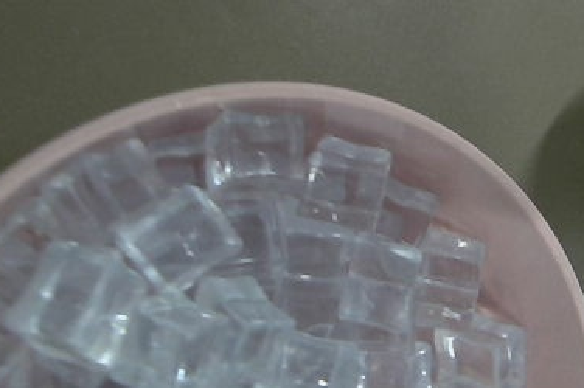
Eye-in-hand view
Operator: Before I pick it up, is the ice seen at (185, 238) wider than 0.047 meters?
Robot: Nope.
